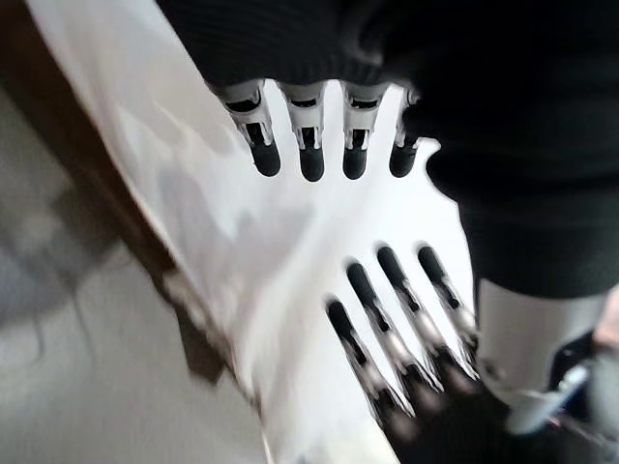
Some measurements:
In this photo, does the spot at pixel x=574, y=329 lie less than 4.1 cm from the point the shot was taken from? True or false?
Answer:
False.
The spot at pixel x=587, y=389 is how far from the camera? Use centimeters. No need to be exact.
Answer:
13 cm.
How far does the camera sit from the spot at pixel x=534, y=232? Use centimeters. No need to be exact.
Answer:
7 cm.
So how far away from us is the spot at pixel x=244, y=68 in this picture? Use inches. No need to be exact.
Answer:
4 in.
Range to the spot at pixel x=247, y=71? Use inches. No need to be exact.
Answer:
4 in.
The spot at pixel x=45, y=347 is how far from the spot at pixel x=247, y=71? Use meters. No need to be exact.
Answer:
0.63 m.
